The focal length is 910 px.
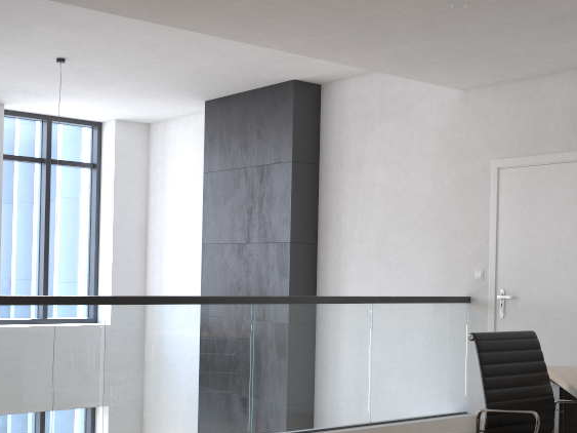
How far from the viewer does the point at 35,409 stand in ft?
15.8

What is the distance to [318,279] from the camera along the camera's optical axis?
8381 millimetres

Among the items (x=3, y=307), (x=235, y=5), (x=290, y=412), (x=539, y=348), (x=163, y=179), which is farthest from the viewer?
(x=163, y=179)

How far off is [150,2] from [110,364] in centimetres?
200

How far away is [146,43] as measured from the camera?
7198 mm

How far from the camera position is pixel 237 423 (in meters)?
5.59

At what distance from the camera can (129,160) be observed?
10915 mm

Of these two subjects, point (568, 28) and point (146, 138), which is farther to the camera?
point (146, 138)

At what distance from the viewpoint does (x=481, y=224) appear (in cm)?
686

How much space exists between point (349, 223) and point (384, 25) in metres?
2.98

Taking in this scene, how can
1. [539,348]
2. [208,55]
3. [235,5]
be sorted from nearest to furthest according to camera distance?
[539,348] → [235,5] → [208,55]

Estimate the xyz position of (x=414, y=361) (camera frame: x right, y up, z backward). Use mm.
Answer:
(919, -1057, -6543)

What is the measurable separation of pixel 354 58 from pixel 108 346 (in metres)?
2.55

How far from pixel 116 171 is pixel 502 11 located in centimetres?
666

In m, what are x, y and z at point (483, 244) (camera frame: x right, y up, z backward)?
(1.48, -0.21, -6.83)

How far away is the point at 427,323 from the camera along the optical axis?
21.8 feet

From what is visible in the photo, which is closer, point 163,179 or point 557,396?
point 557,396

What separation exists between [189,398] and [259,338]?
2.01ft

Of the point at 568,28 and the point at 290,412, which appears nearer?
the point at 568,28

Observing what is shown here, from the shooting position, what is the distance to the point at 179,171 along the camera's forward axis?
1048 centimetres

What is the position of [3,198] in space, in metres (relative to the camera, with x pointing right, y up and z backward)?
(-3.21, 0.19, -10.46)

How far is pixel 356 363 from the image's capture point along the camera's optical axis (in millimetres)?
6198

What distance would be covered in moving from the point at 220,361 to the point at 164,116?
216 inches
